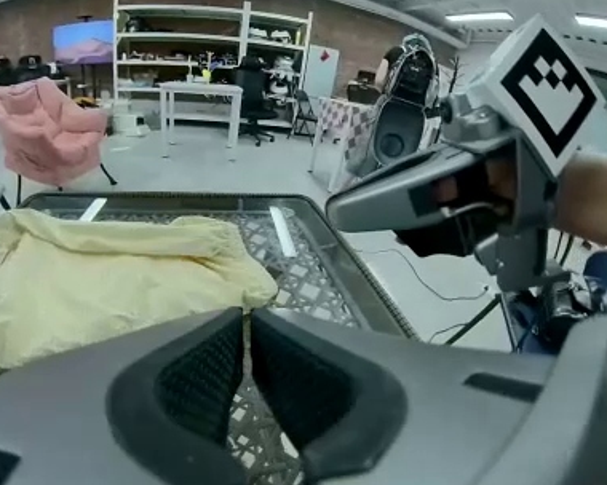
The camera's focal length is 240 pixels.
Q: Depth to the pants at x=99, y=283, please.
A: Approximately 0.219 metres
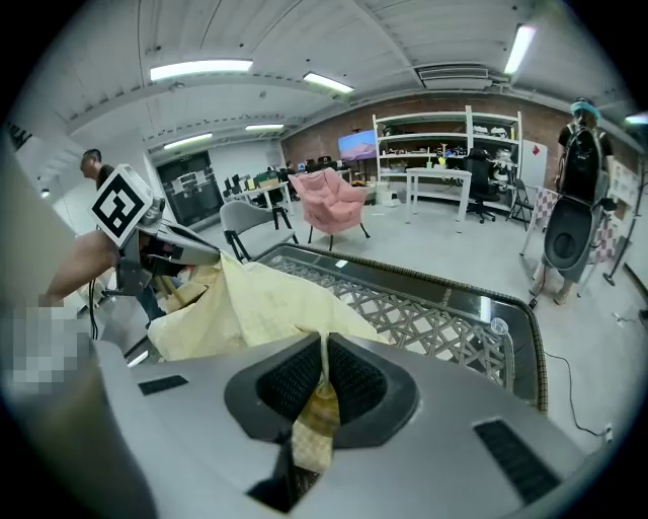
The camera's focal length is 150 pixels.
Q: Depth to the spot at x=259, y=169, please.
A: Approximately 4.986 metres
